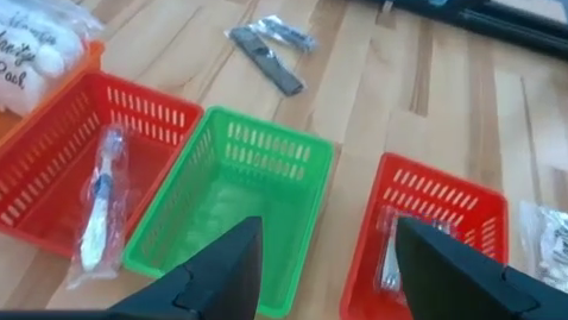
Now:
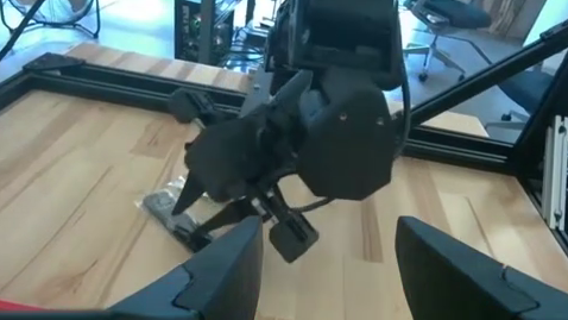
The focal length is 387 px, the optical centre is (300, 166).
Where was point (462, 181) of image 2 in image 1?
[522, 62]
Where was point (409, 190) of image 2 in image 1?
[465, 65]
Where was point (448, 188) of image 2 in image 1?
[506, 68]
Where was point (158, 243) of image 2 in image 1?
[241, 69]
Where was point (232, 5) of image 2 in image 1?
out of view
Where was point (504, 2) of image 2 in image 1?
out of view
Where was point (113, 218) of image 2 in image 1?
[203, 48]
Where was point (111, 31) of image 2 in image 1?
out of view
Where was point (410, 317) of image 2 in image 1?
[439, 159]
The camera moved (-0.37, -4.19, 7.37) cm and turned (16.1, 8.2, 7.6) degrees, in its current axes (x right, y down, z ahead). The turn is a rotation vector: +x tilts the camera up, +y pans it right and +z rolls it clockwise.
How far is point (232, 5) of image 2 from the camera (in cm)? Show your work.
In image 1: out of view, so can't triangulate
Depth ~ 239.0 cm
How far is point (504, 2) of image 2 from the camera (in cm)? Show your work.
In image 1: out of view, so can't triangulate
Depth ~ 462.3 cm
